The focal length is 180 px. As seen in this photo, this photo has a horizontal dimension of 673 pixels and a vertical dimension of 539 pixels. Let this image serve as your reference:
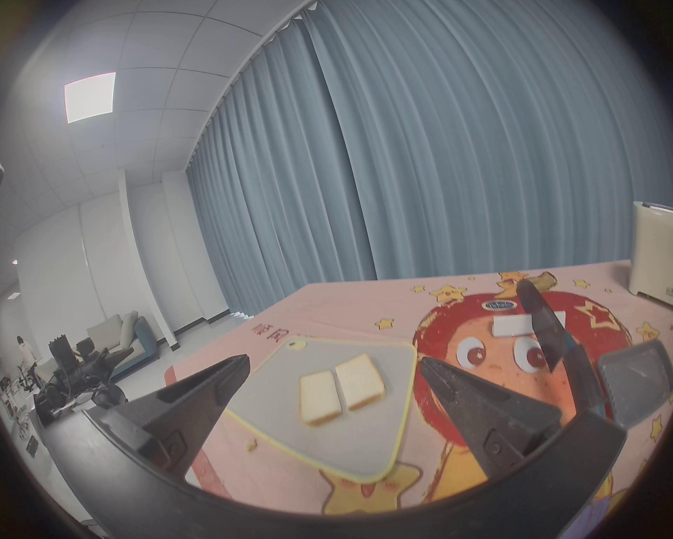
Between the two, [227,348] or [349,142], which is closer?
[227,348]

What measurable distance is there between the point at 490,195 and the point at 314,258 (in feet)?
3.941

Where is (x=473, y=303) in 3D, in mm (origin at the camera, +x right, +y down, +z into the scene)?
(264, 65, 296)

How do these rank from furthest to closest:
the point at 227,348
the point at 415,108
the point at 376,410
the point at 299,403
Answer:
the point at 415,108, the point at 227,348, the point at 299,403, the point at 376,410

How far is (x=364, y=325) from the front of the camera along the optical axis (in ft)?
1.144

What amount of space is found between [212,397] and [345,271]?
1.190 m

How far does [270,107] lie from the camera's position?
1.112m

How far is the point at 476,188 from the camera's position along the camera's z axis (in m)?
0.668

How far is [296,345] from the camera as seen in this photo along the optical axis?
33.4 centimetres

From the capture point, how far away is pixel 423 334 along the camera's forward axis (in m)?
0.269

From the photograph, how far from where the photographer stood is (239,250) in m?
2.040

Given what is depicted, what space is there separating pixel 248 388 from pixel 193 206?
3669 millimetres

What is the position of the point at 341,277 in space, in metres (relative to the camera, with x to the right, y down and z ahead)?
(0.035, 0.058, 1.283)

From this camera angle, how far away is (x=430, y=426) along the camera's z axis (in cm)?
13.0

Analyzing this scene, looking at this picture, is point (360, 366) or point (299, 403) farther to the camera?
point (360, 366)

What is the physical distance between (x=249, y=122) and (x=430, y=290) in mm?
1919

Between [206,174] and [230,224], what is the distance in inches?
36.67

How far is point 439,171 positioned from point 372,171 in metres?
0.355

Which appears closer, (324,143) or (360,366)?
(360,366)

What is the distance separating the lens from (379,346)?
27.2cm

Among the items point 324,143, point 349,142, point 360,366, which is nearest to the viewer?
point 360,366

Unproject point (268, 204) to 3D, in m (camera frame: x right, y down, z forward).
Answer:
(-0.586, -0.563, 1.467)

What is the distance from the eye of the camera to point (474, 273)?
80.9cm
